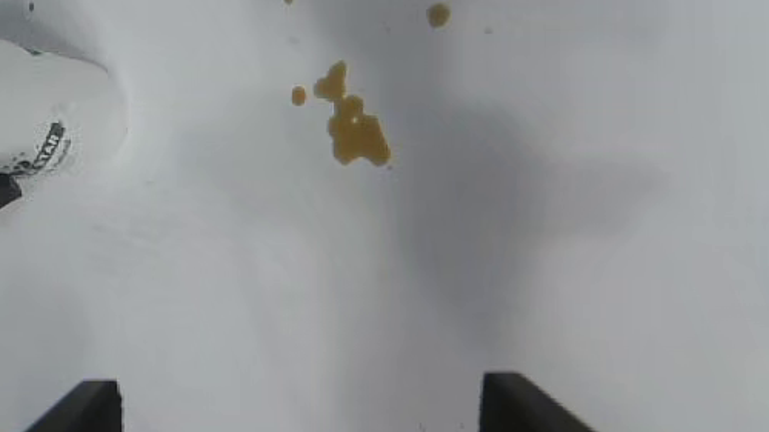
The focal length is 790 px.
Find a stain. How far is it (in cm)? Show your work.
Pixel: (357, 131)
Opposite edges: (332, 67), (363, 157)
Size in pixels = sqrt((363 - 332)**2 + (157 - 67)**2) = 95 px
Actual size ~ 4.4 cm
Distance = focal length * actual size / size in pixels = 790 * 4.4 / 95 = 36.6 cm
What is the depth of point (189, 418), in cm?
40.8
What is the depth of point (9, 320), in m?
0.486
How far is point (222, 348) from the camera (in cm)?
39.5
